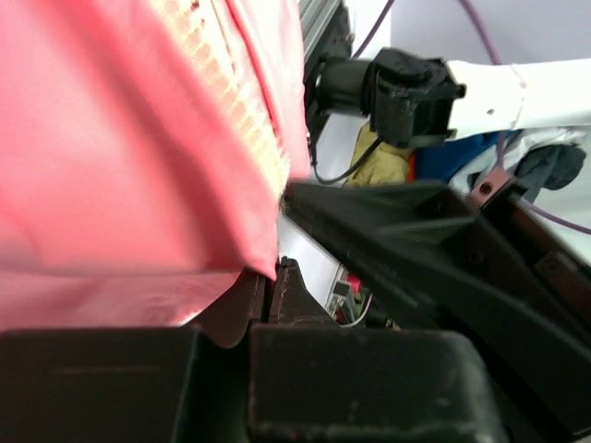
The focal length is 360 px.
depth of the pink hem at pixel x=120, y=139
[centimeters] around 12.4 centimeters
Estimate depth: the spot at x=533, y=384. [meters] around 0.116 meters
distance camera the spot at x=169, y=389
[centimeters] around 3.6 centimeters
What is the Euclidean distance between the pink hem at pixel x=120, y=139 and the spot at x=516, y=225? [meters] around 0.161 meters
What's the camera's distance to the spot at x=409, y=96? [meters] around 0.332 meters
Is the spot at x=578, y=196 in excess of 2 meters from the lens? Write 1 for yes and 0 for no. 0
